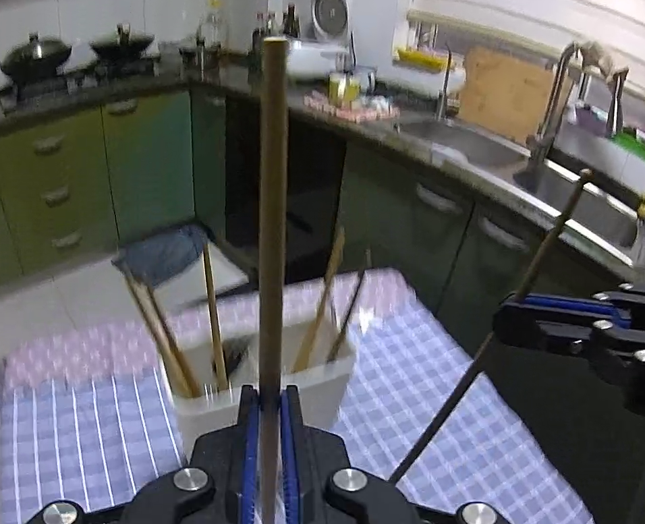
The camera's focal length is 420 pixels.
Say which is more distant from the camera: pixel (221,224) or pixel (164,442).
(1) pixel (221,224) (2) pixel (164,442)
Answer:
(1)
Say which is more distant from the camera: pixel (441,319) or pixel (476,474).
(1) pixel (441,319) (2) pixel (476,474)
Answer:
(1)
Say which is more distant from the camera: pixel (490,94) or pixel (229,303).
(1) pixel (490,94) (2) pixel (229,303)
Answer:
(1)
